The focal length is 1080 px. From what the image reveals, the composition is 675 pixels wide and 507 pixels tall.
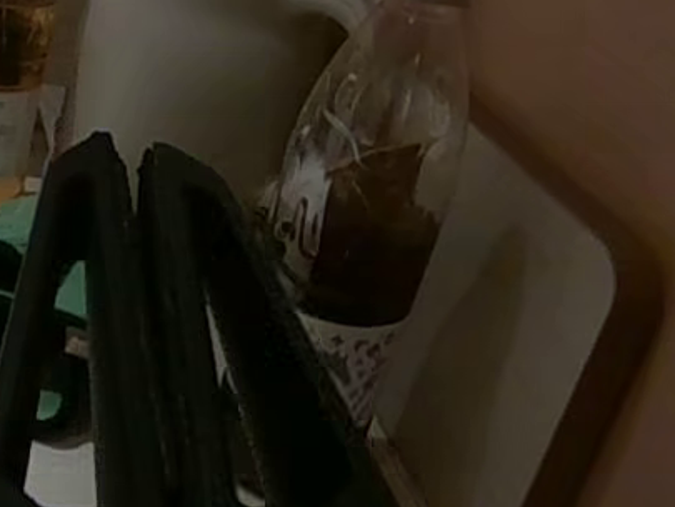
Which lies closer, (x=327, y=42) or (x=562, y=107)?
(x=562, y=107)

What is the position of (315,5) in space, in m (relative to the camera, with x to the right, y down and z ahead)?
(-0.012, -0.122, 0.540)

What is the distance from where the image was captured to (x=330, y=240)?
16.30 inches

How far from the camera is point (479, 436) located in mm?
464

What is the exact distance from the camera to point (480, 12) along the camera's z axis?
521mm

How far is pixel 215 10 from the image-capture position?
53.7 centimetres

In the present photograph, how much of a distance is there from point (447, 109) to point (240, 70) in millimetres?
176

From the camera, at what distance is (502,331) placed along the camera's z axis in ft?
1.485

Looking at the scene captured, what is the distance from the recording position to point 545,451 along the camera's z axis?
0.429 metres

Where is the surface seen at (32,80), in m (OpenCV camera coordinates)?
(-0.164, -0.094, 0.565)

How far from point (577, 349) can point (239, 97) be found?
0.736 feet

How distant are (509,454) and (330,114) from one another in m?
0.150

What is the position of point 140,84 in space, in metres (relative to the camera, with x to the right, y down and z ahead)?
(-0.101, -0.088, 0.551)

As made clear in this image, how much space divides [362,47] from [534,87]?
105 mm

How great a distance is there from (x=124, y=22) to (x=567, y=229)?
25.4cm

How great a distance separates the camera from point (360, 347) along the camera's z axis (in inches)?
16.99

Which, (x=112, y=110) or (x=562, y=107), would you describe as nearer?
(x=562, y=107)

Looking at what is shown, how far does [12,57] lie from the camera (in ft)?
1.800

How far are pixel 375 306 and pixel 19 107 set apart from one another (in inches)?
9.85

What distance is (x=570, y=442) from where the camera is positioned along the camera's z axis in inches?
16.89
